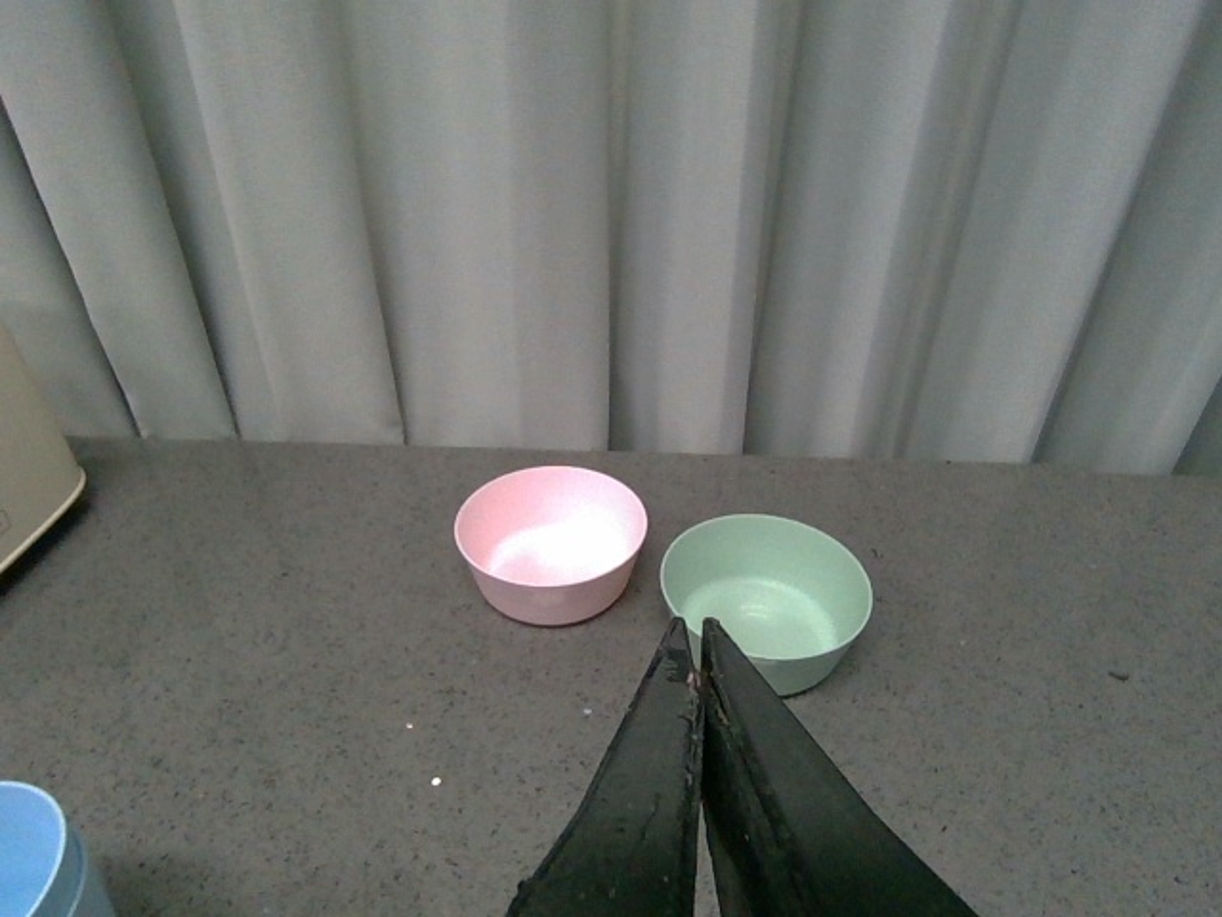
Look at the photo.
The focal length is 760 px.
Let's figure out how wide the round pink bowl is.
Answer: 11.4 centimetres
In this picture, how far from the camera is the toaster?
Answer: The toaster sits about 51.4 centimetres away.
